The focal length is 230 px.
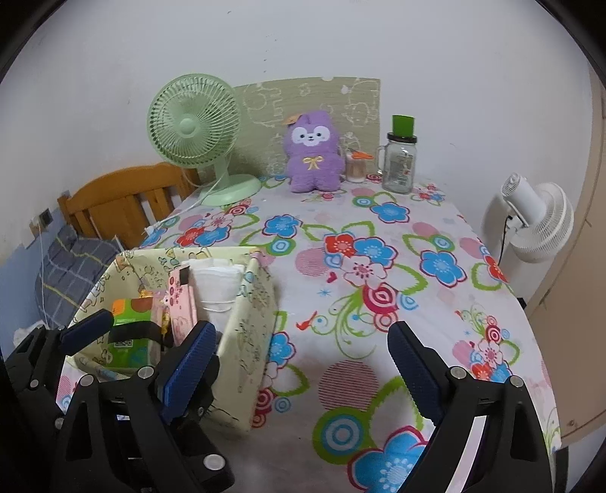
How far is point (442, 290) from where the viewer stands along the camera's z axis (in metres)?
0.28

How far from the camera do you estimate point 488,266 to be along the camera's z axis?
301mm

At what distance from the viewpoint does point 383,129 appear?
0.55 metres

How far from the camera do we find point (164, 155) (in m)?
0.42

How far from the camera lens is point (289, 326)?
0.26 metres

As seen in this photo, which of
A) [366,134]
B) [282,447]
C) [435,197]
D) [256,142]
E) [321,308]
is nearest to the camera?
[282,447]

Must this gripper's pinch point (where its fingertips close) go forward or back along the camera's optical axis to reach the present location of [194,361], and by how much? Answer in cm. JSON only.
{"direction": "back", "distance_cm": 4.4}

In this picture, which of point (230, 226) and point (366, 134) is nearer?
point (230, 226)

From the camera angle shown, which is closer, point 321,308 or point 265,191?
point 321,308

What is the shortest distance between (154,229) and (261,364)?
463mm

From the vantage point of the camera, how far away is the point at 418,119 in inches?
19.91

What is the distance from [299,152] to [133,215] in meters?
0.72

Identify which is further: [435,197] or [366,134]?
[366,134]

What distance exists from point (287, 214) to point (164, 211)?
1.804ft

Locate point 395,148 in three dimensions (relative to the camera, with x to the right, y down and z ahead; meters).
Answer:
(0.215, -0.253, 0.458)

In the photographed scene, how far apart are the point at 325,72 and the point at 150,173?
629mm

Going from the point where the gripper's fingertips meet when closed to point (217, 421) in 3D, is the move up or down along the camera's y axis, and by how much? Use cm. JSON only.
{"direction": "down", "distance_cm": 7.6}

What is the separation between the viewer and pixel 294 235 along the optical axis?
40.5 centimetres

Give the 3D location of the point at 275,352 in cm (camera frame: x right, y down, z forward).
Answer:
(-2.8, 9.9, 23.7)

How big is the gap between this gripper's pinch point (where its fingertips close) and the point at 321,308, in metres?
0.15

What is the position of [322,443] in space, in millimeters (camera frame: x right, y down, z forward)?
(19, 160, 158)

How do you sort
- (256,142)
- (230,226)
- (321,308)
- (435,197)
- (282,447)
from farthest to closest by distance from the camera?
(256,142) → (435,197) → (230,226) → (321,308) → (282,447)

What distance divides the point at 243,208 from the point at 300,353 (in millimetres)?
372

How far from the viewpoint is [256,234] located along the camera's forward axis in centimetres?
41.8

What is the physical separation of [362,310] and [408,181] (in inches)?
14.67

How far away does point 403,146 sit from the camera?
0.45 m

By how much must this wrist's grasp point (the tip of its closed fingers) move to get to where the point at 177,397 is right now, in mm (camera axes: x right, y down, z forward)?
(-47, 15, -62)
